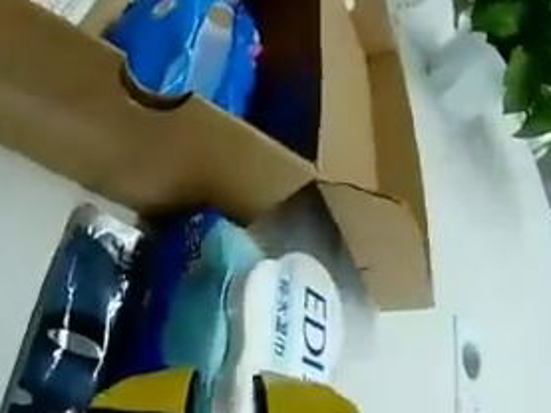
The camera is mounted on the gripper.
Tell me the distance from the viewpoint to the open brown cardboard box seen at column 166, row 114.

Approx. 150 mm

Give me the range from the camera to the blue-and-white wet-wipe pack seen at column 247, row 350.

Approx. 141 mm

Please report the distance between the lens and the surface at column 203, row 249.

Approx. 166 mm

Estimate the true distance between the blue-and-white wet-wipe pack seen at column 247, row 350 and the open brown cardboard box seen at column 166, row 114.

Approx. 91 mm

Is the surface at column 440, row 302 farther from the camera than the surface at column 273, row 58, or is it the other way around?

The surface at column 440, row 302

Of the two, the surface at column 349, row 261 and the surface at column 104, row 102, which one is farther back?

The surface at column 349, row 261

From this vantage point, how far off is the surface at column 46, row 94?

Approx. 145 mm

From where this photo was taken, how far away is the surface at column 140, row 340?

Approx. 164 mm

